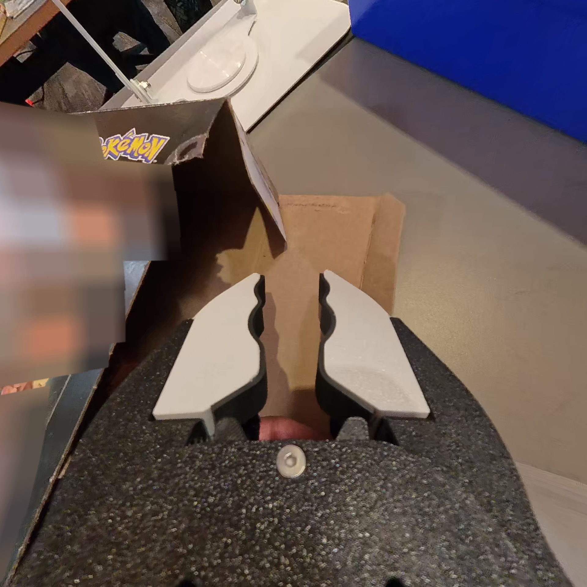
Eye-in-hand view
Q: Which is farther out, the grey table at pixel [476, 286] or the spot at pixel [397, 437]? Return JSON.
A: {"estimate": "grey table at pixel [476, 286]"}
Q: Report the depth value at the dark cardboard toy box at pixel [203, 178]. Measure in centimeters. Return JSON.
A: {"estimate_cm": 17.6}
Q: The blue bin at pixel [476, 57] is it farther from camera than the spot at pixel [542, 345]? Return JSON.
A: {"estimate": true}
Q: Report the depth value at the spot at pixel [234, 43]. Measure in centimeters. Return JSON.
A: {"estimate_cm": 23.8}
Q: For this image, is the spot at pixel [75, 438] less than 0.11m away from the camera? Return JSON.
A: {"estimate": false}
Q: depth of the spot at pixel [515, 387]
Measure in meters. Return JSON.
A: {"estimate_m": 0.118}
